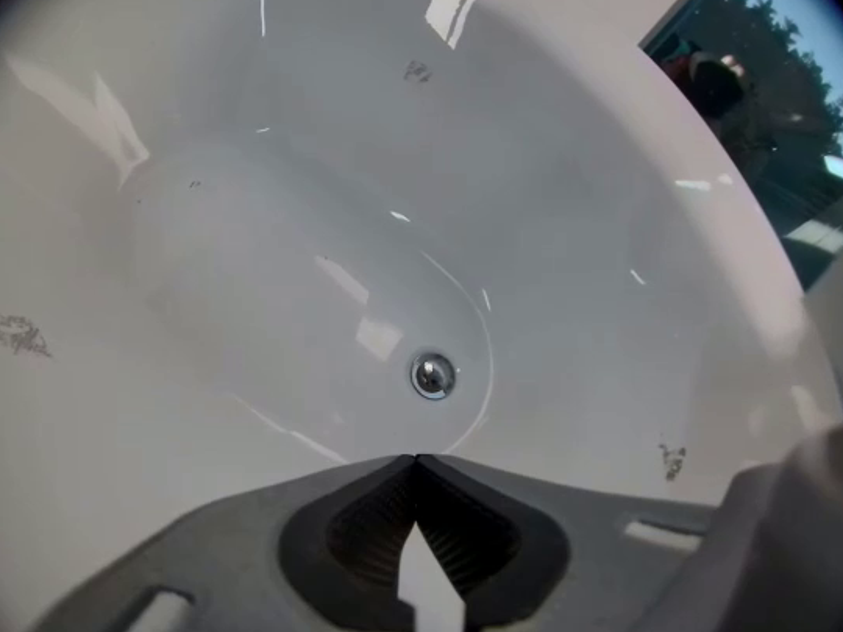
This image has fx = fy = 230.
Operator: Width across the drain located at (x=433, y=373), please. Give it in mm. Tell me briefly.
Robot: Edge to edge, the drain located at (x=433, y=373) spans 67 mm.
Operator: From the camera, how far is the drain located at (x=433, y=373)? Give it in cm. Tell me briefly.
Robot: The drain located at (x=433, y=373) appears at a camera distance of 34.6 cm.
